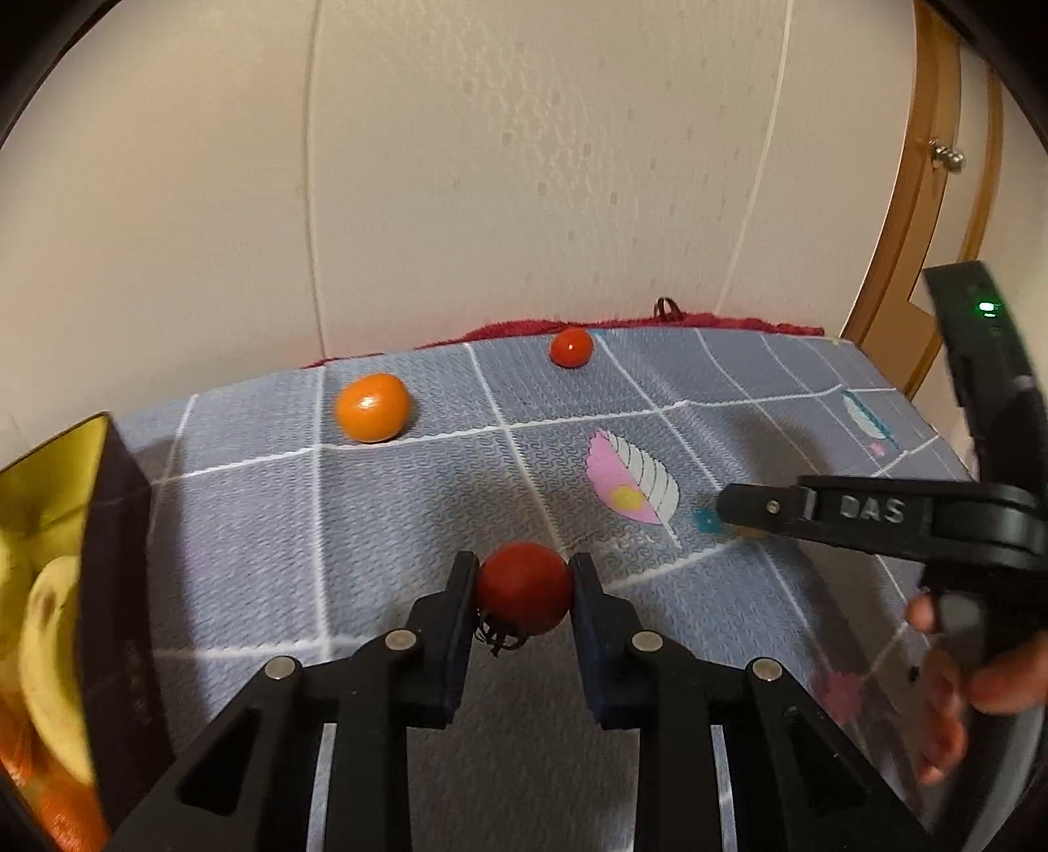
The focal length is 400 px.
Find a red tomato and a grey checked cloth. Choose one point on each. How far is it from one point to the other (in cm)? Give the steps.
Red tomato: at (573, 347), depth ≈ 26.8 cm
Grey checked cloth: at (296, 539), depth ≈ 15.7 cm
Offset in the image plane ≈ 17.6 cm
Depth offset = 26.8 - 15.7 = 11.1 cm
Total distance = √(offset in the image plane² + depth offset²) = √(17.6² + 11.1²) = 20.8 cm
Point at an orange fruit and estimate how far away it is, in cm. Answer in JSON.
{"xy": [373, 409], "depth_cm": 19.0}
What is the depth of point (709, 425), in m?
0.253
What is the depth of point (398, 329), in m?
0.296
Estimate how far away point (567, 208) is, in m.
0.267
